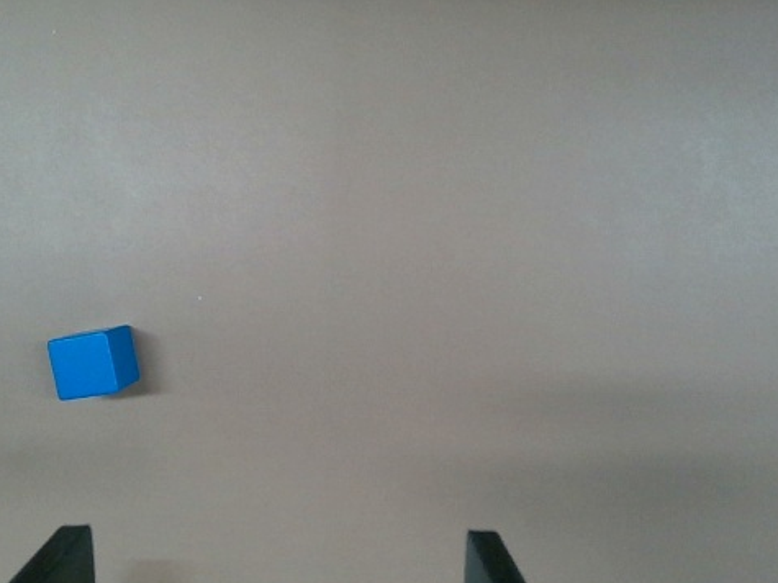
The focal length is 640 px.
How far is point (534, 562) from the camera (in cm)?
54.0
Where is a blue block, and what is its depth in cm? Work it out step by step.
Position in the image: (92, 362)
Endpoints: (52, 372), (134, 355)
Span in the image = √((134 − 52)² + (372 − 355)²) = 84 px
True span ≈ 6.4 cm
Depth = focal length × true span / span in the image = 640 × 6.4 / 84 = 48.8 cm
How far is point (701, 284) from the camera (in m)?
0.510
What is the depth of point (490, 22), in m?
0.499
